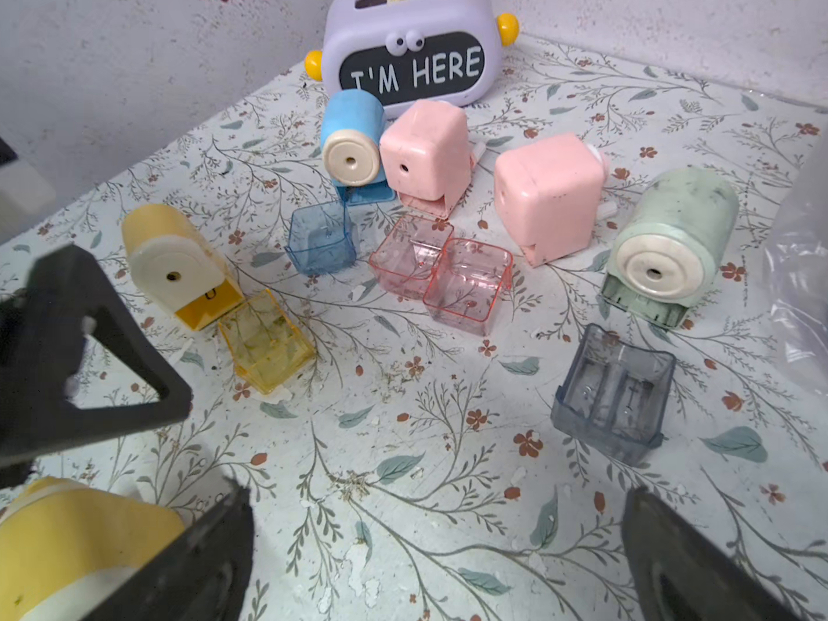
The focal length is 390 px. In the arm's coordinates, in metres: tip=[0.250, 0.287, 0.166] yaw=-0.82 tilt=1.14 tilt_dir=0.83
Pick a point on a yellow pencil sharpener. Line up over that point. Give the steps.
Yellow pencil sharpener: pixel (181, 272)
Where the gripper would land: (487, 579)
Error right in the image ≈ -0.204 m
Error up in the image ≈ 0.166 m
Image right, in the arm's axes = (cos(yaw), sin(yaw)) = (cos(-0.82), sin(-0.82)) = (0.682, -0.731)
Image up, in the arm's axes = (-sin(yaw), cos(yaw)) = (0.731, 0.682)
Move = error right * image right + error up * image up = -0.204 * (0.682, -0.731) + 0.166 * (0.731, 0.682) = (-0.018, 0.262) m
New position = tip + move = (0.250, 0.287) + (-0.018, 0.262) = (0.232, 0.549) m
Distance to move = sqrt((-0.018)^2 + 0.262^2) = 0.263 m
Already lined up (within 0.02 m)? 0.263 >= 0.02, so no
